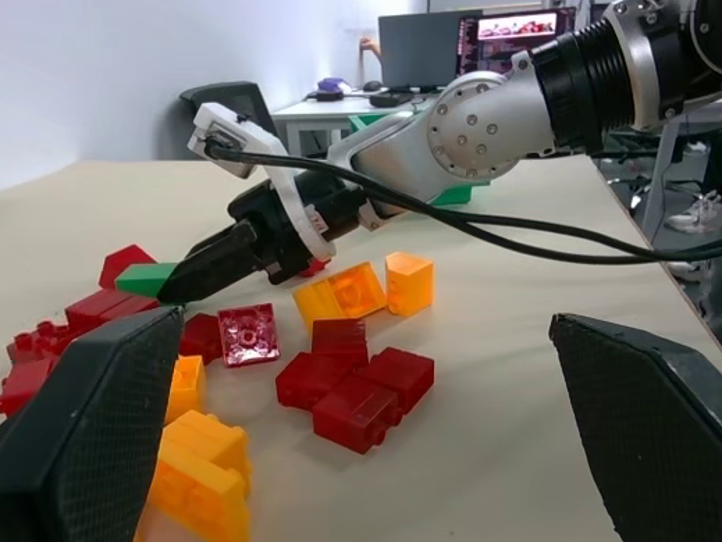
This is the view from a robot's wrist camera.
**Question:** Can you see whether the spot at x=530, y=70 or the spot at x=171, y=459 is farther from the camera?
**Answer:** the spot at x=530, y=70

**Question:** Looking at this photo, what's the depth of the spot at x=313, y=227?
**Answer:** 0.33 meters

**Question:** Say whether the spot at x=683, y=74 is located less than 0.4 meters from the camera that shot this. (yes/no)
**Answer:** yes

**Question:** For this image, determine the depth of the spot at x=377, y=310.
**Answer:** 0.36 meters

**Question:** When you look at this photo, can you tell me which of the two, the spot at x=408, y=189 or the spot at x=234, y=523, is positioned farther away from the camera that took it?
**Answer:** the spot at x=408, y=189

**Question:** So how far is the spot at x=408, y=189 from the spot at x=234, y=523?
**Answer:** 0.21 meters

